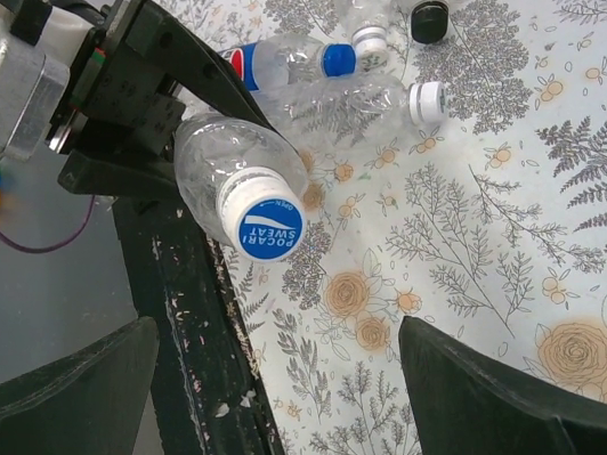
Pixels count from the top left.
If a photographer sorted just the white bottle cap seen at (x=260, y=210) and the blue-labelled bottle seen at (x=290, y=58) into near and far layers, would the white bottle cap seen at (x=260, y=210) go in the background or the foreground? the foreground
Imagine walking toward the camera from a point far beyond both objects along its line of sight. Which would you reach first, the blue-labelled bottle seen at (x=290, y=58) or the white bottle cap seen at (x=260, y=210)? the blue-labelled bottle
